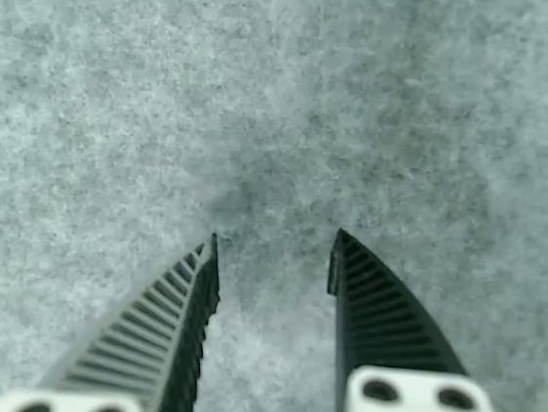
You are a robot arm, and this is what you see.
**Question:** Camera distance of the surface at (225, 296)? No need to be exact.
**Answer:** 0.14 metres

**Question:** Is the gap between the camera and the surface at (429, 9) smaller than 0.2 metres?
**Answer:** yes

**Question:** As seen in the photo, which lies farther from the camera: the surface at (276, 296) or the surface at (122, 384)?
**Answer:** the surface at (276, 296)

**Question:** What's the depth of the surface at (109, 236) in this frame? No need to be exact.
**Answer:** 0.13 metres

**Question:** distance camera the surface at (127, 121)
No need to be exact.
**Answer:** 0.13 metres

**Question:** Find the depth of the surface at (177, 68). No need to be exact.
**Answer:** 0.12 metres

